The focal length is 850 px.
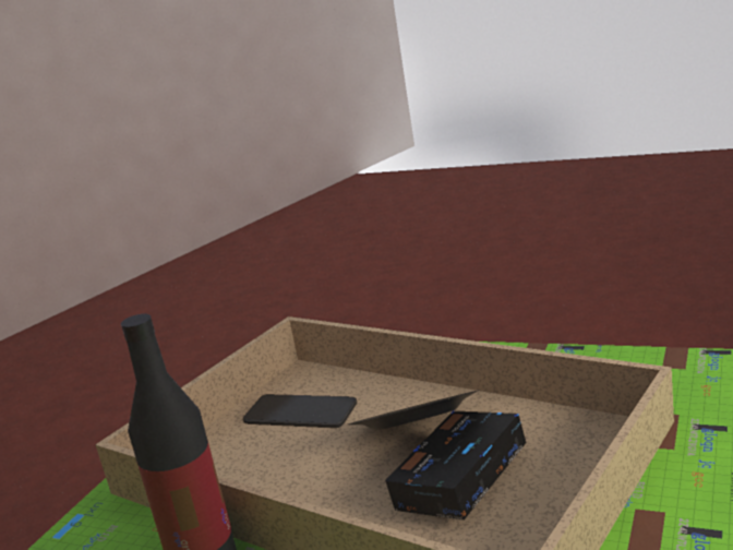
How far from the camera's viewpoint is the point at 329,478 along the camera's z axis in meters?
1.050

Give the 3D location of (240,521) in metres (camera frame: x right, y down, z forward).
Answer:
(-0.142, 0.278, 0.952)

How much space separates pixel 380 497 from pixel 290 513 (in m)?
0.143

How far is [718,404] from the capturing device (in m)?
1.076

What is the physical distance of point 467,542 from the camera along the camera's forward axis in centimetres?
89.9

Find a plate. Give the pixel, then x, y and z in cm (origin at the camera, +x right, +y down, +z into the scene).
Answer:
[413, 413], at (5.7, 16.6, 102.5)

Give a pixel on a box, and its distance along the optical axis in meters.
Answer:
(456,464), 0.949 meters

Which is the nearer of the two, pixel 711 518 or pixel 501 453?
pixel 711 518

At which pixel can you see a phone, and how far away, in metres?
(300,410), 1.206 metres

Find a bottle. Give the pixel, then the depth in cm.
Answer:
(172, 451), 84.0 cm

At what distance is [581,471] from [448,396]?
0.253 m

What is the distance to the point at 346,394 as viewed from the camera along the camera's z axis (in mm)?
1247

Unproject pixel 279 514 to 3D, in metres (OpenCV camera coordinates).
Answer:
(-0.093, 0.257, 0.905)

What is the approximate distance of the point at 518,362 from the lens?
3.738 feet

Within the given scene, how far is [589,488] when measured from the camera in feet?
2.747

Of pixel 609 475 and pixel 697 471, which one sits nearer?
pixel 609 475

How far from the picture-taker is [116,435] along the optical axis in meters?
1.089

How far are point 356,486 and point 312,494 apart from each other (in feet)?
0.176

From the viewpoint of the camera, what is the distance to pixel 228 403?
4.125 ft

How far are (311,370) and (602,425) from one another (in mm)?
469

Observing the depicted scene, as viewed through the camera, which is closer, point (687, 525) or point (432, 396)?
point (687, 525)
